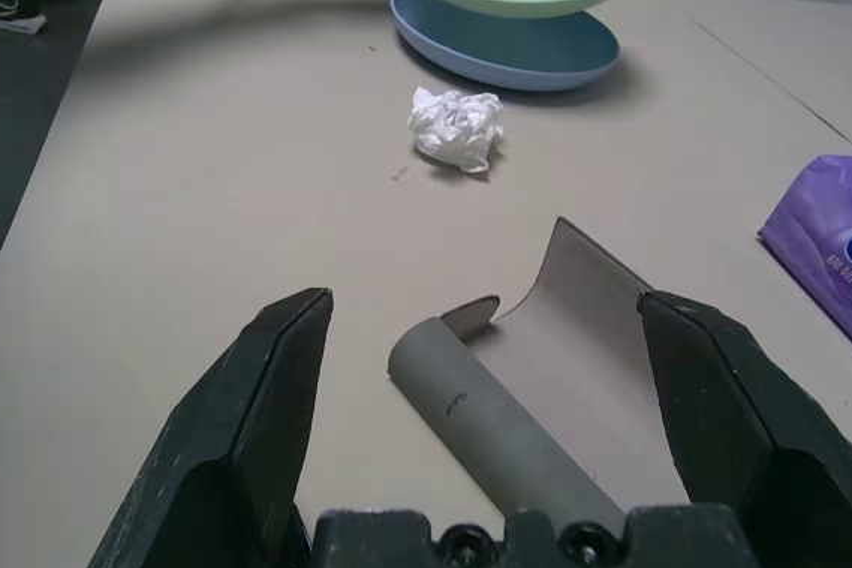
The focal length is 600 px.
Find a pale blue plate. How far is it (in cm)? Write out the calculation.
Position in the image: (505, 45)
Edge pixels: (396, 23), (612, 63)
Apparent size = sqrt((612 - 396)**2 + (63 - 23)**2) = 220 px
True size ~ 16.9 cm
Depth = focal length * true size / apparent size = 600 * 16.9 / 220 = 46.1 cm
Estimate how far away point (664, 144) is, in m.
0.420
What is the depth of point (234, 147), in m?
0.326
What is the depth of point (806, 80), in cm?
57.2
